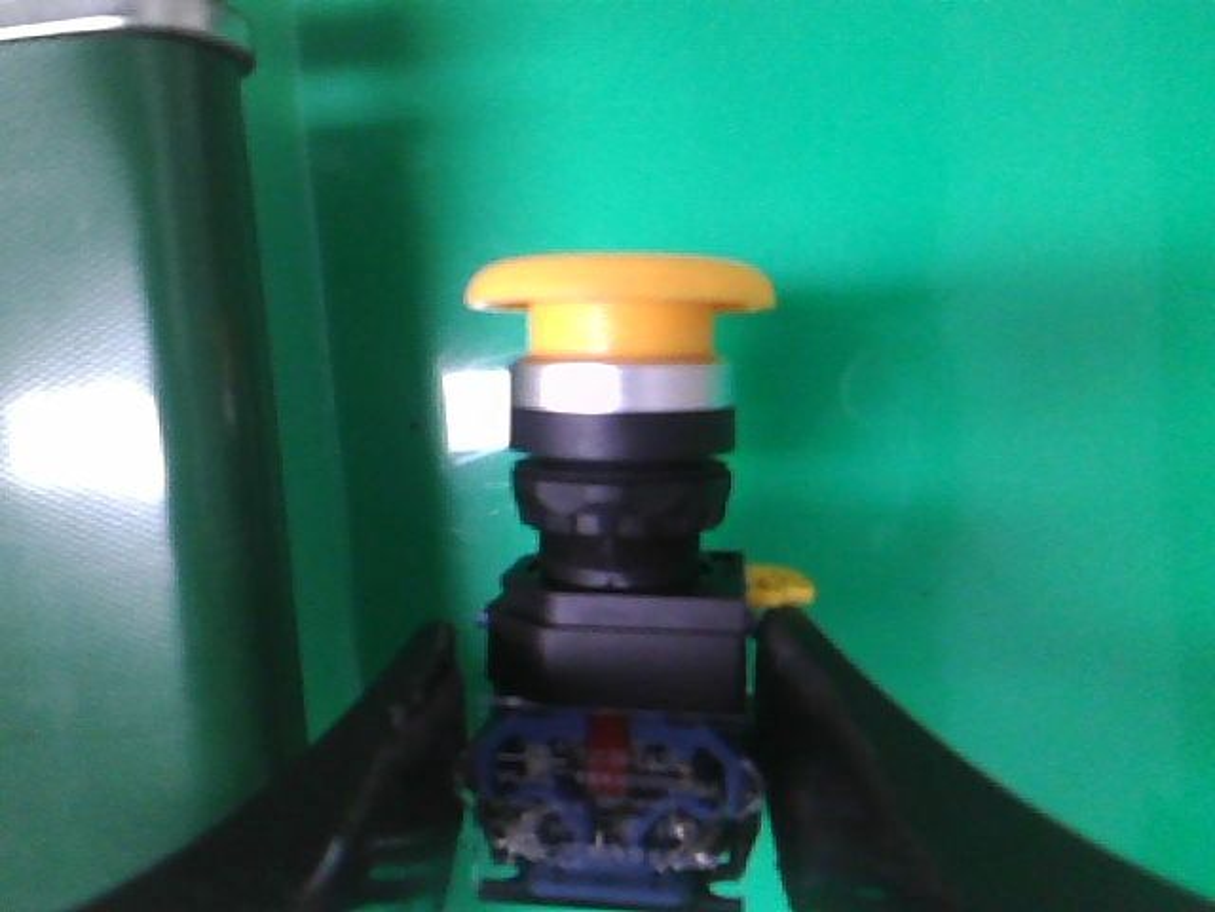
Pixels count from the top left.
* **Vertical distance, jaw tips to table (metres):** 0.069
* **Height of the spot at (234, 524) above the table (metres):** 0.060
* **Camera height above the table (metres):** 0.184
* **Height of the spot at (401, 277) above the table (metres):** 0.000
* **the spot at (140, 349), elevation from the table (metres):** 0.066
